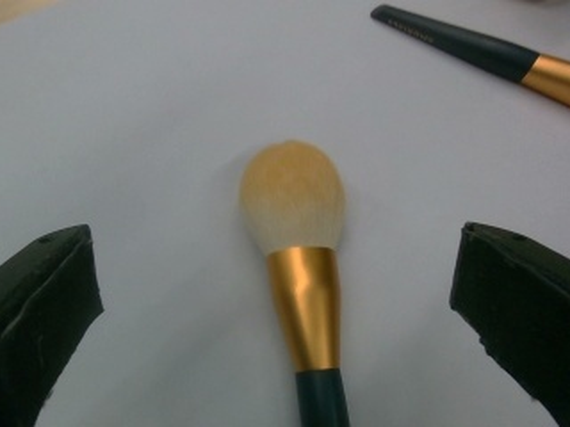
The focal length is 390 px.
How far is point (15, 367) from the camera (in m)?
0.062
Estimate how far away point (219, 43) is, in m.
0.239
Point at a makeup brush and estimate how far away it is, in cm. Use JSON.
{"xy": [291, 185], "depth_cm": 15.4}
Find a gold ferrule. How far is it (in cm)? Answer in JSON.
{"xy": [305, 278], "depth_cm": 14.7}
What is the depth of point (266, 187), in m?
0.156
